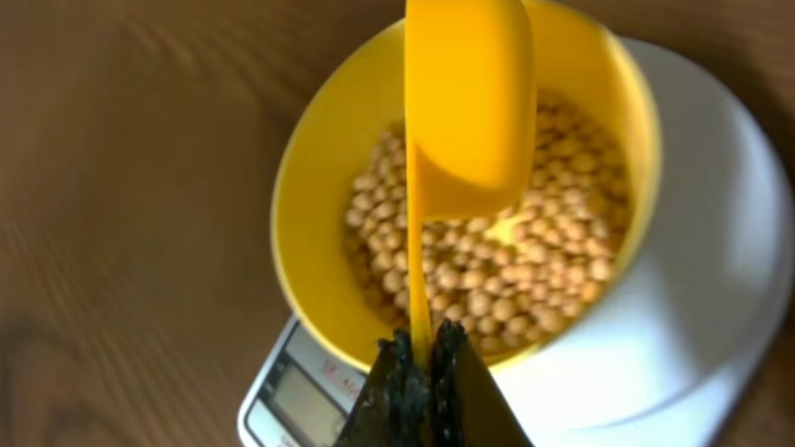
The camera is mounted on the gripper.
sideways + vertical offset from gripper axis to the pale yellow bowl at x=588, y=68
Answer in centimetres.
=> 5.2 right, 3.6 up
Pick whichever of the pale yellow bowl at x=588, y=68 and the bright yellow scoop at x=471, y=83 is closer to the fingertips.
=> bright yellow scoop
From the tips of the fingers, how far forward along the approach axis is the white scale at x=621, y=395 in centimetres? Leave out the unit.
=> 4.8
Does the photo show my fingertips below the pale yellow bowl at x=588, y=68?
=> yes
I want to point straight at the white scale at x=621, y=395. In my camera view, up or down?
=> down
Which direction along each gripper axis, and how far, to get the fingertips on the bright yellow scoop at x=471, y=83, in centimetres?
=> 1.3 right, 4.3 up, 4.6 forward
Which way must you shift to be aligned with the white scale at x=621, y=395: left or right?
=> right
